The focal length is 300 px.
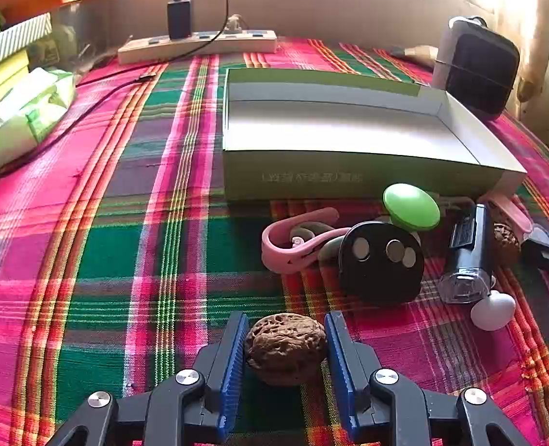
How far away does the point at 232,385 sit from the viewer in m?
0.077

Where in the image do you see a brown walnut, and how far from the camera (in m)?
(286, 346), 0.098 m

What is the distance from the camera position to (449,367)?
113mm

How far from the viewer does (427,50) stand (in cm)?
46.6

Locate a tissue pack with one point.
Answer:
(23, 118)

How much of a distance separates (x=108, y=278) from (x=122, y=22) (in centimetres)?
61.6

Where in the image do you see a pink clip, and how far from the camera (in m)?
(288, 260), 0.137 m

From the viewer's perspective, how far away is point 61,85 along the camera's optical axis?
249 millimetres

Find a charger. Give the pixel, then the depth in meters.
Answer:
(179, 20), 0.373 meters

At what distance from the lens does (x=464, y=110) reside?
0.249 meters

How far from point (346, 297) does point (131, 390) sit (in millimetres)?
109

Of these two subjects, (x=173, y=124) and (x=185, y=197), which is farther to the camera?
(x=173, y=124)

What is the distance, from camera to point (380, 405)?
6.5cm

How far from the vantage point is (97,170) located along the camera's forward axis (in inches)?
7.74

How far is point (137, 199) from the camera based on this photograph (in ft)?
0.582

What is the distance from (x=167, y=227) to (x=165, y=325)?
5.9cm

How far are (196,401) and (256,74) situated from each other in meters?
0.262

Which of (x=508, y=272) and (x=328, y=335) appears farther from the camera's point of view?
(x=508, y=272)

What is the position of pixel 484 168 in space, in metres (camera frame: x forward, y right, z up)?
(0.172, 0.149, 0.042)

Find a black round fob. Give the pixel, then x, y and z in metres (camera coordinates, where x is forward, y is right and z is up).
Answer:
(380, 261), at (0.134, 0.050, -0.018)

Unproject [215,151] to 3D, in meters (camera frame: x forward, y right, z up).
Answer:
(0.214, -0.044, 0.053)

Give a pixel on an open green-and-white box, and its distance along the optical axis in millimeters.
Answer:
(352, 132), 245 millimeters

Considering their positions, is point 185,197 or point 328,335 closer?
point 328,335
